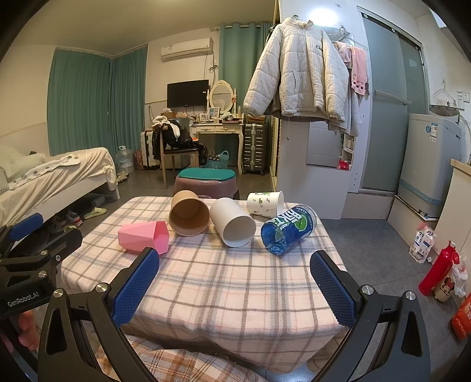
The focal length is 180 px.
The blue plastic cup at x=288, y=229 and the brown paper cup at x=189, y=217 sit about 10 inches from each other.
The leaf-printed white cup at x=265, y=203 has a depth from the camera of 17 inches.
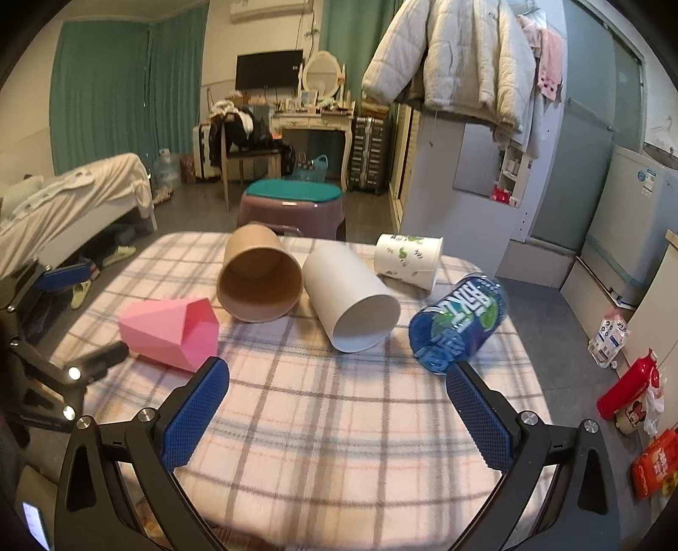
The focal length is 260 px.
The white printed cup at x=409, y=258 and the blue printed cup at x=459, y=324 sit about 5 inches from each other.
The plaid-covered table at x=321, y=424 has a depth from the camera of 7 inches.
